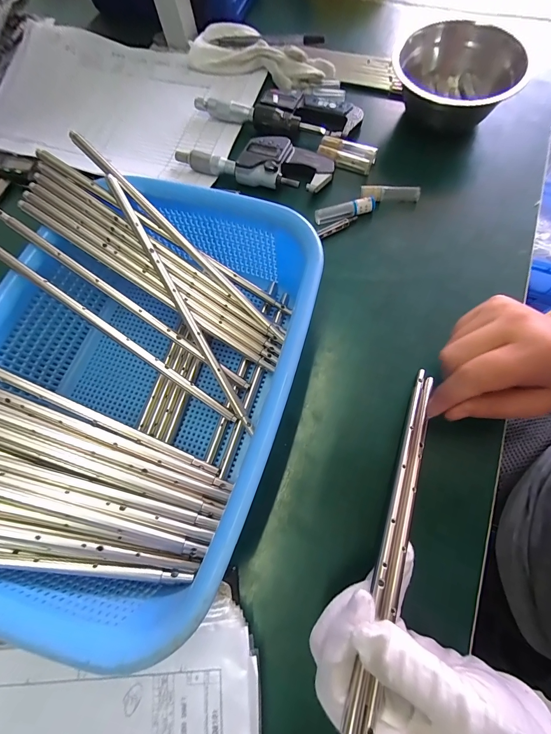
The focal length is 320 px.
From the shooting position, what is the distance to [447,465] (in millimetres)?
285

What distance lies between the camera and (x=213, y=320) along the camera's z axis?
25.5 centimetres

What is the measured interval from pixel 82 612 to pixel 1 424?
0.120 metres

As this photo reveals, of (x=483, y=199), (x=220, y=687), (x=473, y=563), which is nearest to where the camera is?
(x=220, y=687)

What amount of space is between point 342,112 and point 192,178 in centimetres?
17.5

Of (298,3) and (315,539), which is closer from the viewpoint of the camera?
(315,539)

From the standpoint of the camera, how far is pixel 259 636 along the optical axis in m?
0.199

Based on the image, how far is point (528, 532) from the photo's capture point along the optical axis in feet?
0.872

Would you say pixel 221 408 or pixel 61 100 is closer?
pixel 221 408

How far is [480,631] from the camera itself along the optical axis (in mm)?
292

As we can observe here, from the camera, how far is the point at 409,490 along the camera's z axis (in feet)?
0.626

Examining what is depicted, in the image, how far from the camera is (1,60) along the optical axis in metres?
0.423

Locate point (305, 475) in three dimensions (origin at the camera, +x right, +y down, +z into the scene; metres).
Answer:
(0.024, 0.084, 0.238)

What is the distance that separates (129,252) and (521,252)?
0.339 metres

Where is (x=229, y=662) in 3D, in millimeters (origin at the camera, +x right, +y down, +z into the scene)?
(-28, 185, 190)

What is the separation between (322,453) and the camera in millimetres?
242

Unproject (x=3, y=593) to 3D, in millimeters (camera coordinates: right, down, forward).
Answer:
(-144, 122, 171)

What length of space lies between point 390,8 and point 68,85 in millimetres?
415

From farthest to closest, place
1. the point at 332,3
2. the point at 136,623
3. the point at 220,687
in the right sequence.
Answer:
1. the point at 332,3
2. the point at 220,687
3. the point at 136,623

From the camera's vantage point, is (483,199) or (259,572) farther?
(483,199)

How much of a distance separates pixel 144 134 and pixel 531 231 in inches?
16.52

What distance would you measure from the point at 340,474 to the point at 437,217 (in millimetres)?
276

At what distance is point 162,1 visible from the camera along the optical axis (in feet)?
1.271
